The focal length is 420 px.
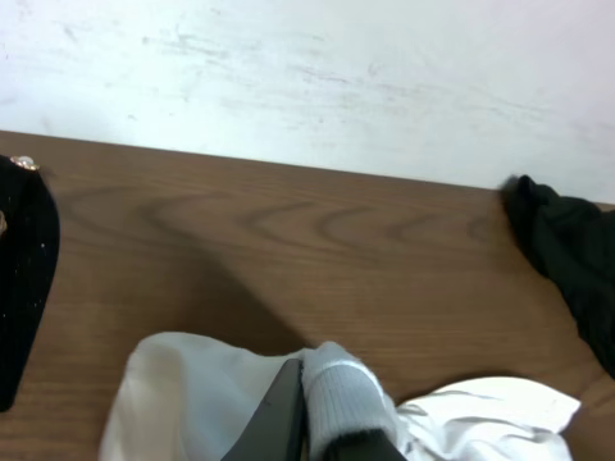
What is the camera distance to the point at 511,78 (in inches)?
20.08

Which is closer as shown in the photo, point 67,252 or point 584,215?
point 67,252

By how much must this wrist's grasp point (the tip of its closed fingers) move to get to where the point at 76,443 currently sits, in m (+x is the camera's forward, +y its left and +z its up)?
(0.219, 0.175, -0.129)

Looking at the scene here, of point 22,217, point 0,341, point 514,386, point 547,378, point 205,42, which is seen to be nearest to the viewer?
point 0,341

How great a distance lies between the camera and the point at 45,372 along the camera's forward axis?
0.335 m

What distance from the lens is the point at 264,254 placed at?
47.3cm

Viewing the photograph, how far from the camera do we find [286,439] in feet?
0.198

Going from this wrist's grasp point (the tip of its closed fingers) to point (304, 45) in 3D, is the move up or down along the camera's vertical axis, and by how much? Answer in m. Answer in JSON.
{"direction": "up", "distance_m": 0.227}

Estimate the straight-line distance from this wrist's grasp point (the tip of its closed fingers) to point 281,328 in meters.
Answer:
0.338

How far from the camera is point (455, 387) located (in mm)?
440

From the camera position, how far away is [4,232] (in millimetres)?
346

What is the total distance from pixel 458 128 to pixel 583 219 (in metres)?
0.268

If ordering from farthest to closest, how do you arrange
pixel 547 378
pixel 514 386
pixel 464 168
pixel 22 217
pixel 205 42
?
pixel 464 168 > pixel 547 378 > pixel 514 386 > pixel 205 42 > pixel 22 217

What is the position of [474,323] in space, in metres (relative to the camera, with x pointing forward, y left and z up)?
(0.510, -0.205, -0.114)

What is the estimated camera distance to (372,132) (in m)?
0.547

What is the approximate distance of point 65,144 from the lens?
1.557ft

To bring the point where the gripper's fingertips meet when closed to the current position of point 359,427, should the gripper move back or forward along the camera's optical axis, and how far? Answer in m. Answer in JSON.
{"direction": "back", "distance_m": 0.033}

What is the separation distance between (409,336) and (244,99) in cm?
32.8

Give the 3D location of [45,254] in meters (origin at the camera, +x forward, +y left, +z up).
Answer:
(0.383, 0.243, -0.022)

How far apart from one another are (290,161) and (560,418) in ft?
1.433

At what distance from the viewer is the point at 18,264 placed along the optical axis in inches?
13.99

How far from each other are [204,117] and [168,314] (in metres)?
0.233

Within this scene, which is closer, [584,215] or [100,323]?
[100,323]

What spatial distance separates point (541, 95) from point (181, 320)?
51.9 centimetres

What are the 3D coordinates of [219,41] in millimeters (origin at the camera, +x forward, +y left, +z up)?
(416, 88, 190)

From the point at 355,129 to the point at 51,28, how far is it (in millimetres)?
343

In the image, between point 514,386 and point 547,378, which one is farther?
point 547,378
